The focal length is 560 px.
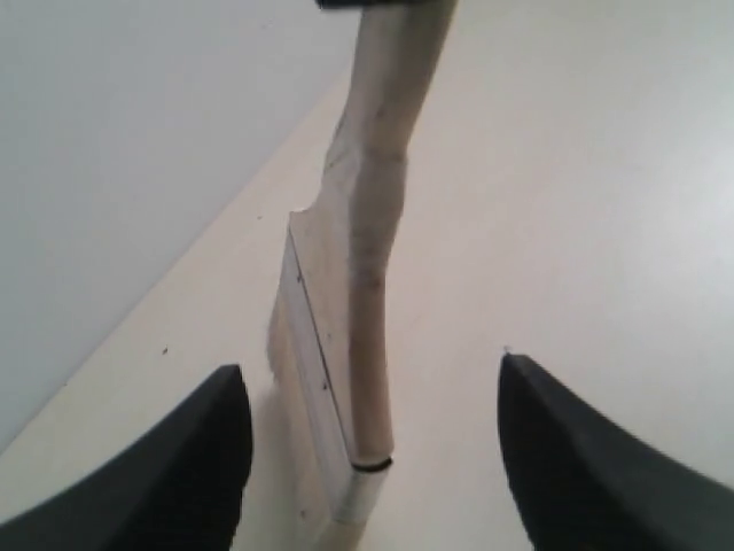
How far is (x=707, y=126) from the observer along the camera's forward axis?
9.85 inches

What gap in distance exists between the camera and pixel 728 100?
10.19 inches

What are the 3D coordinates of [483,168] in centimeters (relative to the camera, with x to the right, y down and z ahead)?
(6.3, -4.3, 29.9)

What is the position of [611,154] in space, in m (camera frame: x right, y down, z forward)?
(0.114, -0.044, 0.262)

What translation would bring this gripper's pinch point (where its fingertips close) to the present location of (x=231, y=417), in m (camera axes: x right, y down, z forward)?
(-0.026, -0.002, -0.017)

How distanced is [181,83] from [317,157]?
0.328 ft

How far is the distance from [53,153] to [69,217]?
0.111 feet

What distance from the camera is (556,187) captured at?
26.0 centimetres

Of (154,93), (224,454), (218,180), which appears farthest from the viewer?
(218,180)

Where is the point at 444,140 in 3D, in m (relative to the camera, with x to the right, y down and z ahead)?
(0.048, -0.066, 0.341)

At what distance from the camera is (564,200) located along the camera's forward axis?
0.251 m

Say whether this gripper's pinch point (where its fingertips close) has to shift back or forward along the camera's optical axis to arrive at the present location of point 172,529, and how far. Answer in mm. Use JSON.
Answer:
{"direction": "back", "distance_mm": 43}

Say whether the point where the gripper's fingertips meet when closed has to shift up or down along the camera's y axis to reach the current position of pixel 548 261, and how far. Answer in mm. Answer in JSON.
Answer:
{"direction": "up", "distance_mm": 27}

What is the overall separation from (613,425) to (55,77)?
12.25 inches

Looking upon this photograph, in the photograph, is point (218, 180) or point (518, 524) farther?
point (218, 180)

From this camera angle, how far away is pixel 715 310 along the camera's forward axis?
0.586 ft

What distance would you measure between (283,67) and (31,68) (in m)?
0.197

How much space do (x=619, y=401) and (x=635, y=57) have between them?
232 mm

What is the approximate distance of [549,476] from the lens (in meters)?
0.091

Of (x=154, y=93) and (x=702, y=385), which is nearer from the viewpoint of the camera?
(x=702, y=385)

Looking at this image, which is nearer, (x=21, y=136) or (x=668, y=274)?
(x=668, y=274)

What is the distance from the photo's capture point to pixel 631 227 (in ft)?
0.725

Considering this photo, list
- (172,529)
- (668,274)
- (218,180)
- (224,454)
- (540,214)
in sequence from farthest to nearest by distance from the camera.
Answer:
(218,180) → (540,214) → (668,274) → (224,454) → (172,529)

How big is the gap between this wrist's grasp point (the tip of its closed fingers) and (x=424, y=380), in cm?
8.7

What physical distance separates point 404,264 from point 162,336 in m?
0.137

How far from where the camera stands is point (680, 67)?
296mm

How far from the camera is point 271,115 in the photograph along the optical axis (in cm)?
43.5
